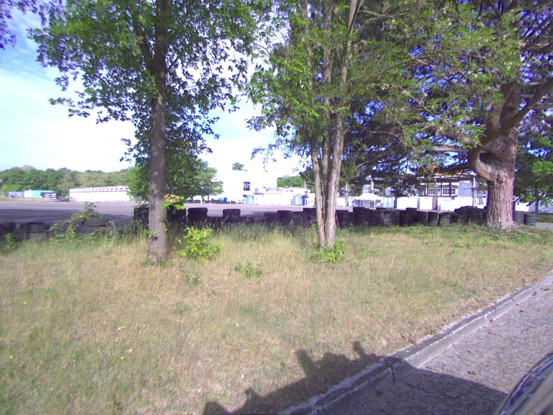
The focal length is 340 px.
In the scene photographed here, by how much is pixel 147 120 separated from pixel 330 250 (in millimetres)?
4374

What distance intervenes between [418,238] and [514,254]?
2759 millimetres

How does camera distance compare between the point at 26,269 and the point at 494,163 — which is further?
the point at 494,163

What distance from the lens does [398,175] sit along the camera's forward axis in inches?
832

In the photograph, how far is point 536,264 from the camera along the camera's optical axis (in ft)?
26.4

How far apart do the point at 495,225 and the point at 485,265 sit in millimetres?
9640

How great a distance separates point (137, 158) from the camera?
706 centimetres

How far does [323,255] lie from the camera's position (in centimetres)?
650

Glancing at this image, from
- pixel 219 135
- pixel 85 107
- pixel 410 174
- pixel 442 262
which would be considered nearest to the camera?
pixel 85 107

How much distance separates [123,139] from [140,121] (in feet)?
4.60

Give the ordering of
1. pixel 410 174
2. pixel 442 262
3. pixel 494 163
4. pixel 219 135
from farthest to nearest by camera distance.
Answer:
pixel 410 174
pixel 494 163
pixel 219 135
pixel 442 262

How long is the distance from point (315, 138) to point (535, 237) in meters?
10.0

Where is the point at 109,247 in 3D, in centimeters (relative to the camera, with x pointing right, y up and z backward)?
(-339, -79, -683)

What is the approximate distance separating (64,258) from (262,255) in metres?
3.80

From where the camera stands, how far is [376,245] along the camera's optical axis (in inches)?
348

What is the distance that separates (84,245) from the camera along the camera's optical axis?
25.1 ft

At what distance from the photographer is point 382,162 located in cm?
1897

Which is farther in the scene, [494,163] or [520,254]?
[494,163]

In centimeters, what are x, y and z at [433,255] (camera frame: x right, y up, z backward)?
(292, -85, -655)

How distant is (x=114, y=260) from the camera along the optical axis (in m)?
5.79

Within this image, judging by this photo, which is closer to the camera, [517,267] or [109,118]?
[109,118]

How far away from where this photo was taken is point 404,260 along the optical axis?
6960 millimetres

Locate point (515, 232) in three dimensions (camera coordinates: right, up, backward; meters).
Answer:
(9.31, -0.93, -13.83)
